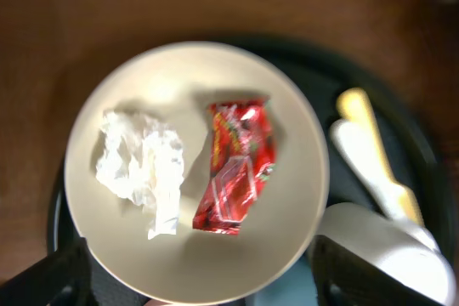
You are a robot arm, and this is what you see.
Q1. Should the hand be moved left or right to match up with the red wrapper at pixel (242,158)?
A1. right

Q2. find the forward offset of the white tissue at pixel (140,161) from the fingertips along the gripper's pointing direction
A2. ~0.137 m

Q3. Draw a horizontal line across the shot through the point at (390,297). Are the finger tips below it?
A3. no

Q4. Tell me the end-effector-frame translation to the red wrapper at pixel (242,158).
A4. right 0.034 m, down 0.036 m, forward 0.141 m

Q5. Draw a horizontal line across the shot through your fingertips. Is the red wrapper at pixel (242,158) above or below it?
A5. above

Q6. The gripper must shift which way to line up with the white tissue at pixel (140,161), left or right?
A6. left

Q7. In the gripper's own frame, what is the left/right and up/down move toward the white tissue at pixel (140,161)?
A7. left 0.053 m, down 0.037 m

